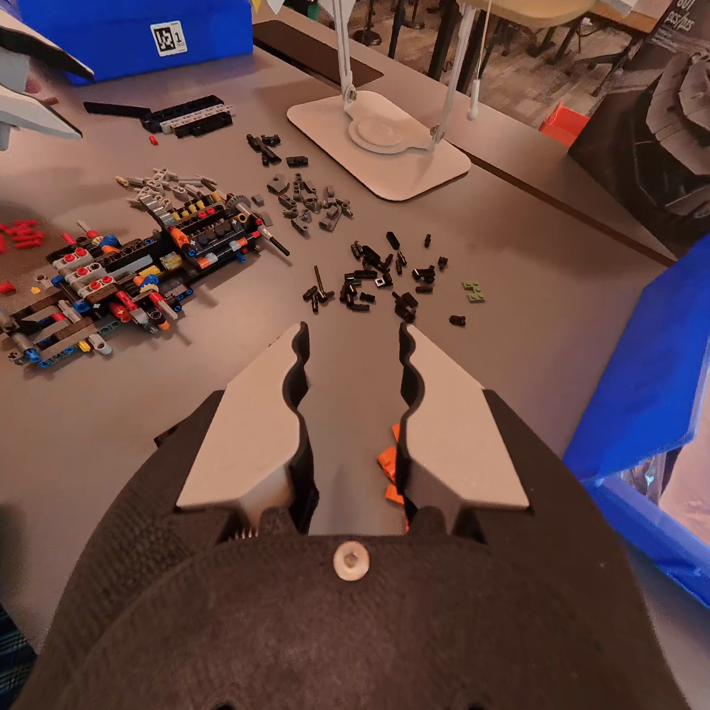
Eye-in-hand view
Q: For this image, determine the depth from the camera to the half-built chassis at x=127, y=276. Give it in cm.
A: Approximately 22.5 centimetres.
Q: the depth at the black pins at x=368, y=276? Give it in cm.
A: Approximately 28.5 centimetres.
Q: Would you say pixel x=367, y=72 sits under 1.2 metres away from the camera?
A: Yes.
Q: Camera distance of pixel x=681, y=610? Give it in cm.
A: Approximately 18.9 centimetres.
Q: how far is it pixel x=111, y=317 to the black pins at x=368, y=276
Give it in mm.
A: Approximately 211 millimetres.
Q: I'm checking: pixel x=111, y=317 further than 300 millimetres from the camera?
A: No.
